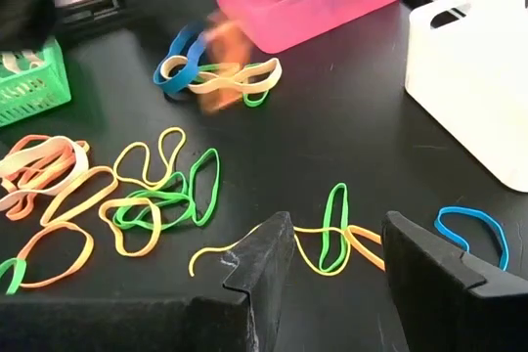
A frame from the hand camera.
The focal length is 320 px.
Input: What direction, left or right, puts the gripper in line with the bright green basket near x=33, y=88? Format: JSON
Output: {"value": "left"}
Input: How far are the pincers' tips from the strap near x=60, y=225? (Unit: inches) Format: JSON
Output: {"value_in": 11.7}
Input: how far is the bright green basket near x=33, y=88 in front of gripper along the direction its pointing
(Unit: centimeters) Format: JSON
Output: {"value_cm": 26.2}
